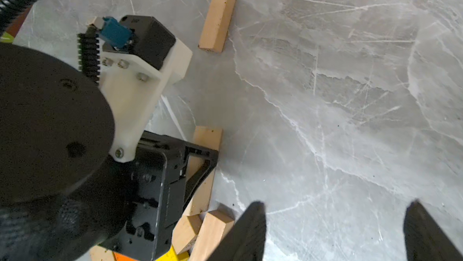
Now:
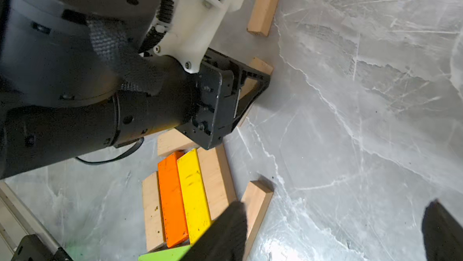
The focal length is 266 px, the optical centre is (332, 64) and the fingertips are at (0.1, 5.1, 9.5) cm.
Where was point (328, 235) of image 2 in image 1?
[294, 260]
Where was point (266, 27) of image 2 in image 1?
[219, 43]
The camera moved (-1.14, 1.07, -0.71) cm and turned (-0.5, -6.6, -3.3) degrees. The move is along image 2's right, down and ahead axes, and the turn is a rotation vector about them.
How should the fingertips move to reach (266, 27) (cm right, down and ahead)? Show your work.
Same point in image 1: (219, 43)
Lens distortion: small
Corrected for the turn = (219, 43) rotated by (0.5, 6.6, 3.3) degrees = (255, 36)
Disparity in x = 255 − 266 = -11 px
Pixels from centre = 255 − 332 = -77 px
Depth = (focal length × move right − pixels from centre × move ahead) ÷ disparity = (266 × (-1.14) − (-77) × (-0.71)) ÷ (-11) = (-303.24 − 54.67) ÷ (-11) = -357.91 ÷ (-11) = 32.5 cm
Right of the camera ≈ -8.0 cm
Down from the camera ≈ -4.2 cm
From the fingertips = (right, down, depth) − fingertips = (-8.0, -4.2, 32.5) − (0.1, 5.1, 9.5) = (-8.1, -9.3, 23.0) cm
Between the fingers? no
